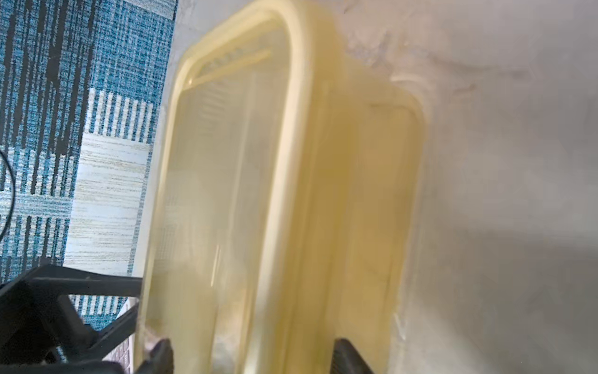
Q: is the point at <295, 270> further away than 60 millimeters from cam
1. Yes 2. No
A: 1
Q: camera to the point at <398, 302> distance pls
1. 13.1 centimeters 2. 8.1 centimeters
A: 1
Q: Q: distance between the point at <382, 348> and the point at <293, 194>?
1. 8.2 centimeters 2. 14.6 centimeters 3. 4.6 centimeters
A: 1
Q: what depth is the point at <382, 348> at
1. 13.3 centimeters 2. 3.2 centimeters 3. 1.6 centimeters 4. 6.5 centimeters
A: 1
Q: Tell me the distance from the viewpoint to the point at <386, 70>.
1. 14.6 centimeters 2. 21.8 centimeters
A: 1
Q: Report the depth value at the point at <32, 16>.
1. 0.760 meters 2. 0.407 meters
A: 2
